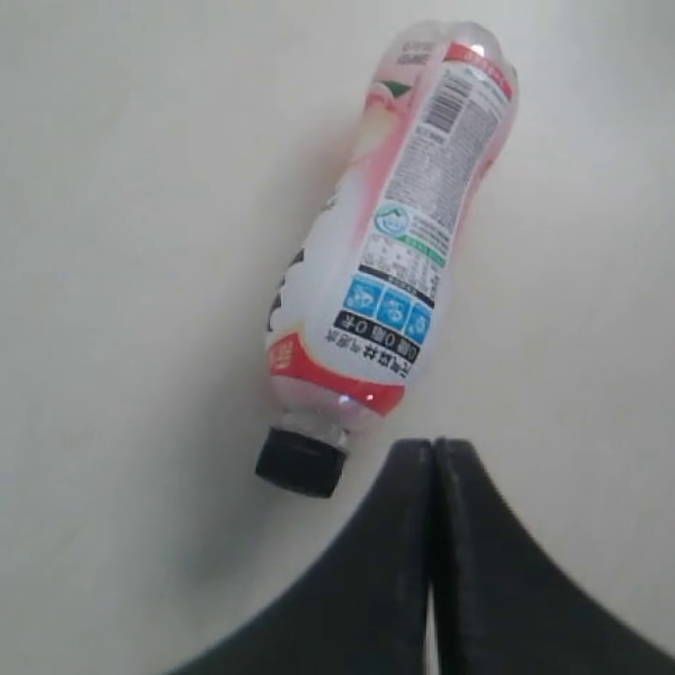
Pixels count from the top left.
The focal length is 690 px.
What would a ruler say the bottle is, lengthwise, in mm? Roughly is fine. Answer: 202 mm
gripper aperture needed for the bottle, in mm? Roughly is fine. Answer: 56 mm
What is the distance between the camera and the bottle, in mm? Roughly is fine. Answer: 252 mm
